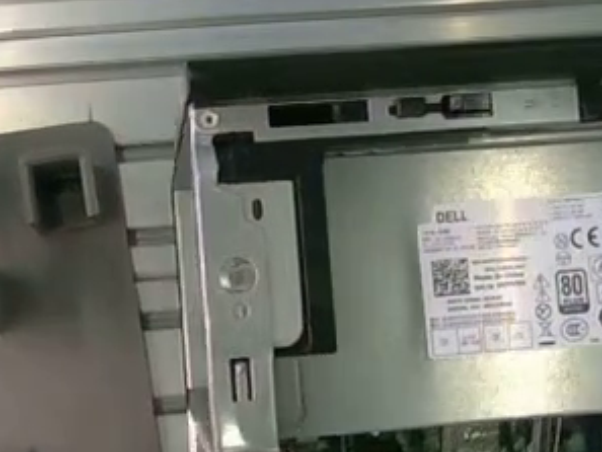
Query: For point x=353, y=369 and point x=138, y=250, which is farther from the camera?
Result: Looks like point x=138, y=250.
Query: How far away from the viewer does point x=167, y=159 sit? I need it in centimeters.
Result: It's about 37.8 cm away.
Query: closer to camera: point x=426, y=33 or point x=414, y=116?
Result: Should be point x=414, y=116.
